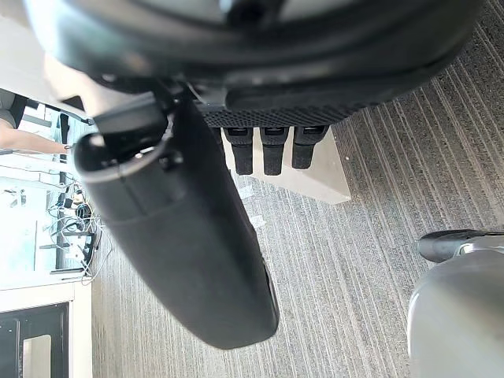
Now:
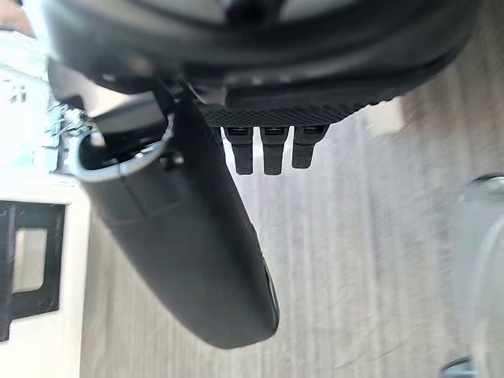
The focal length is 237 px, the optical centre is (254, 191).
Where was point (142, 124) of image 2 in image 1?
on the gripper
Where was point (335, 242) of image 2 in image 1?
[320, 309]
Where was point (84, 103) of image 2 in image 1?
on the gripper
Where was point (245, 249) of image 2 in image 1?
on the gripper
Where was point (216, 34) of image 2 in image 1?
on the gripper
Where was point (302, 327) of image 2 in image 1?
out of view
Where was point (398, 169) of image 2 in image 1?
[357, 233]
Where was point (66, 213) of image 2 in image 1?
[70, 309]
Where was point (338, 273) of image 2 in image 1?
[330, 340]
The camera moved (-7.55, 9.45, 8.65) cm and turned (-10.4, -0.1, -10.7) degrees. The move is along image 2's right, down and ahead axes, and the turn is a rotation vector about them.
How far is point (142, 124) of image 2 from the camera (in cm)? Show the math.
Match in image 1: it moves with the camera, so can't triangulate
Estimated depth ≈ 5.2 cm
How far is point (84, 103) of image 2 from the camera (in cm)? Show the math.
Match in image 1: it moves with the camera, so can't triangulate
Estimated depth ≈ 5.2 cm
